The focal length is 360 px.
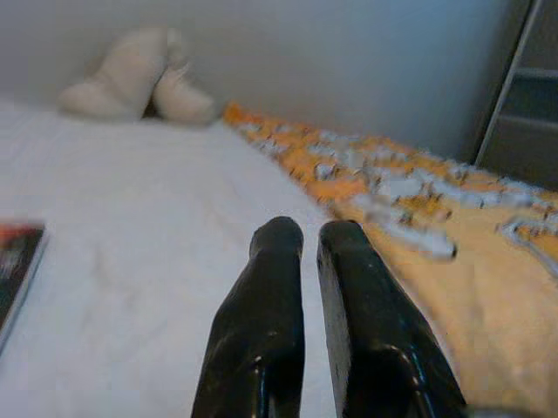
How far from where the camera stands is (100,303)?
33.3 centimetres

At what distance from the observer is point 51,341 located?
0.28m

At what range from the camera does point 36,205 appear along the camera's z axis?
1.556ft

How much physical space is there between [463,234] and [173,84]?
3.263 feet

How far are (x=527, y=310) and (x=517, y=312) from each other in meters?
0.02

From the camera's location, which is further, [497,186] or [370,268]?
[497,186]

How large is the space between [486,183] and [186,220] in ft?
2.70

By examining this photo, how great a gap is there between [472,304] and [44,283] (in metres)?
0.48

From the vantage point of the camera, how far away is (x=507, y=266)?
531 millimetres

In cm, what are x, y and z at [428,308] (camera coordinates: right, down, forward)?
(17.9, 12.0, 42.7)

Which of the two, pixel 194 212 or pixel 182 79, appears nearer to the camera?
pixel 194 212

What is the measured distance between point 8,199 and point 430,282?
569 millimetres

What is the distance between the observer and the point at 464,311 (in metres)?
0.42

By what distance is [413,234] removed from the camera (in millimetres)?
582

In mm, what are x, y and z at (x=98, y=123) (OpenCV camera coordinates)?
(-490, -233, 946)

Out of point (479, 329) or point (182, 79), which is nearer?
point (479, 329)

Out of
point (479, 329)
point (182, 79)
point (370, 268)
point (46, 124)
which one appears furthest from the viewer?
point (182, 79)

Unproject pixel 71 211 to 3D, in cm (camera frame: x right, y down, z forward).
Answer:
(-28.8, 0.2, 48.2)

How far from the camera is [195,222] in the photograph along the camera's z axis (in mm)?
533

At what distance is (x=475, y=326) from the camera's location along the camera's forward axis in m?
0.42

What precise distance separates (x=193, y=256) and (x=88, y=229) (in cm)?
13.9

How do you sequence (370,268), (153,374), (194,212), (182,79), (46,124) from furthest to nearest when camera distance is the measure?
(182,79) > (46,124) > (194,212) > (153,374) > (370,268)

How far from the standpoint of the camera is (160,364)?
0.29 m
